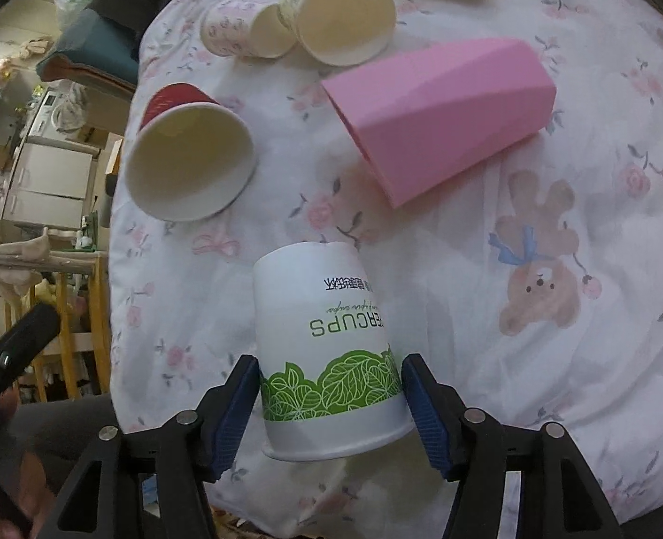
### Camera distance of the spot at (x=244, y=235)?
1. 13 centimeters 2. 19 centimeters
2

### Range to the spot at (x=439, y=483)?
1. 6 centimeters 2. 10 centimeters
2

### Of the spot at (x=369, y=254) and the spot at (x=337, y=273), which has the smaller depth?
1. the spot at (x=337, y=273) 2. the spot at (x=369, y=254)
1

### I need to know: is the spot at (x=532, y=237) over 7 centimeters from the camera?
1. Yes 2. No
1

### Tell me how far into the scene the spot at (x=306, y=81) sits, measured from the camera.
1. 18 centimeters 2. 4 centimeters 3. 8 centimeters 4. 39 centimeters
1

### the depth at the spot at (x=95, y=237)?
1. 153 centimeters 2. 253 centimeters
1

